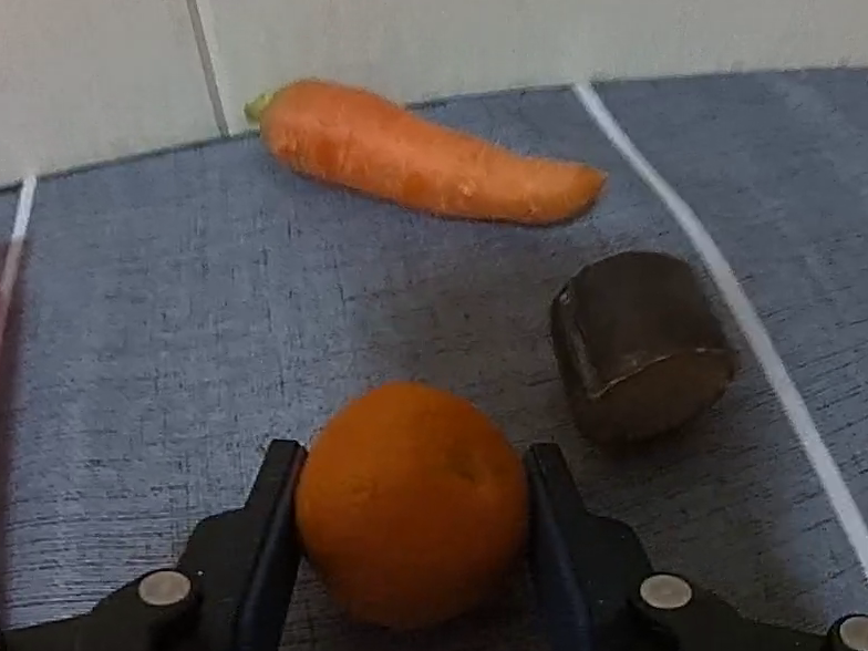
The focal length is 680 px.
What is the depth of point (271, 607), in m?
0.08
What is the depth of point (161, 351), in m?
0.16
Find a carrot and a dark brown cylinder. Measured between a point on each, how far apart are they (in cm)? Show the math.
Carrot: pixel (429, 163), depth ≈ 17.9 cm
Dark brown cylinder: pixel (639, 362), depth ≈ 11.9 cm
Gap in the image plane ≈ 5.9 cm
Depth gap = 17.9 − 11.9 = 6.0 cm
Straight-line distance = √(gap in the image plane² + depth gap²) = √(5.9² + 6.0²) = 8.4 cm
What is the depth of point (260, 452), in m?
0.14
